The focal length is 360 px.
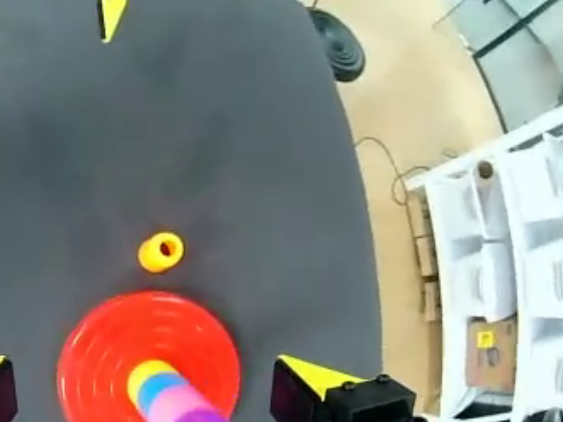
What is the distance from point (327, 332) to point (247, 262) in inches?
4.96

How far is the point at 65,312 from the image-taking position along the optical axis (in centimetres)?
26.8

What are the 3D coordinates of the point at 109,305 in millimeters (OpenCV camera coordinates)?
(-144, 82, 274)

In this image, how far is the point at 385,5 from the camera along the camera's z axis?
2086 millimetres

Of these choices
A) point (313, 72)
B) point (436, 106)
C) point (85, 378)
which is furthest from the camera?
point (436, 106)

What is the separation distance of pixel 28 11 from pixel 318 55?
0.403m

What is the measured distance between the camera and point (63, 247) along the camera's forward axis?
0.281 meters

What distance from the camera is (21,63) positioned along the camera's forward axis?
0.298 m

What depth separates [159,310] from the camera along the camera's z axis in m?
0.292

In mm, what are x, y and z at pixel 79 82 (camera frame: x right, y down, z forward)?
(-206, -145, 326)

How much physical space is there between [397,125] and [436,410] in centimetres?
137.4

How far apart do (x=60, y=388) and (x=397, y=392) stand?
282mm

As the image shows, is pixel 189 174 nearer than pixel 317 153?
Yes

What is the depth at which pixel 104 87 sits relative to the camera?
339 mm

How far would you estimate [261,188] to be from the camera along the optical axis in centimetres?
39.5

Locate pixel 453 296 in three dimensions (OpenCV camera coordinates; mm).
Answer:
(790, 343, 1440)

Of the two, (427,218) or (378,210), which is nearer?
(378,210)

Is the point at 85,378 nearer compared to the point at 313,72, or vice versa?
the point at 85,378

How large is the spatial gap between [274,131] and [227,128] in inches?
2.39

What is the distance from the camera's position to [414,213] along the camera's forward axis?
1606 millimetres

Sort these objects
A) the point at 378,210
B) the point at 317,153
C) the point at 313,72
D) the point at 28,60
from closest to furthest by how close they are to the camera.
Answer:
the point at 28,60
the point at 317,153
the point at 313,72
the point at 378,210

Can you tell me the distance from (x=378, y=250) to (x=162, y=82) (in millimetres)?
1241

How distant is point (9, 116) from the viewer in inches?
11.05
